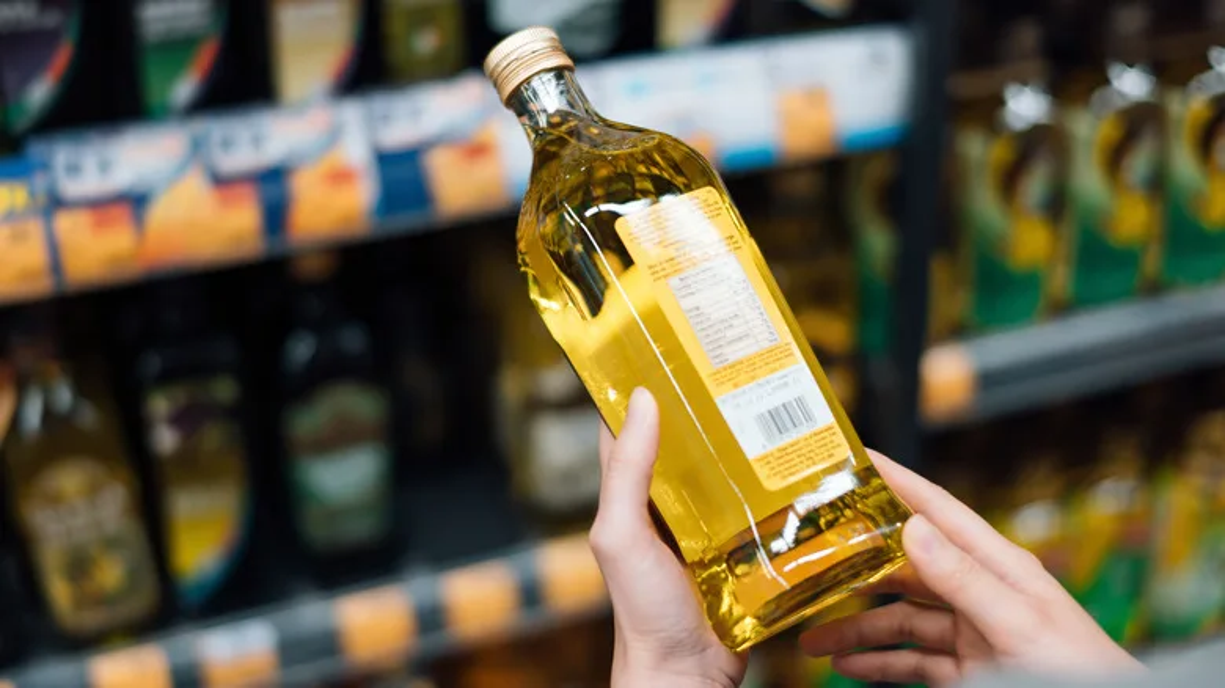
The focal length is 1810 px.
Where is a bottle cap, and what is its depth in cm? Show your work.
Position in the image: (525, 58)
Endpoints: (487, 76), (559, 41)
Size in pixels = sqrt((559 - 487)^2 + (76 - 41)^2) = 80 px
Real size ≈ 3.2 cm
Distance from the camera = focal length * real size / size in pixels = 1810 * 3.2 / 80 = 72.4 cm
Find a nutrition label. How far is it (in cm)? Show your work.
Position in the image: (734, 333)
Endpoints: (661, 201), (812, 472)
Size in pixels = sqrt((812 - 661)^2 + (472 - 201)^2) = 310 px
Real size ≈ 12.6 cm
Distance from the camera = focal length * real size / size in pixels = 1810 * 12.6 / 310 = 73.6 cm
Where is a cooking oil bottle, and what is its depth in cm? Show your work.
Position in the image: (693, 354)
Endpoints: (514, 38), (830, 599)
Size in pixels = sqrt((830 - 514)^2 + (599 - 38)^2) = 644 px
Real size ≈ 26.7 cm
Distance from the camera = focal length * real size / size in pixels = 1810 * 26.7 / 644 = 75.0 cm
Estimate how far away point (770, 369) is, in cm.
73.9
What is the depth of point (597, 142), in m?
0.767
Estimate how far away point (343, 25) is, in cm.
94.0
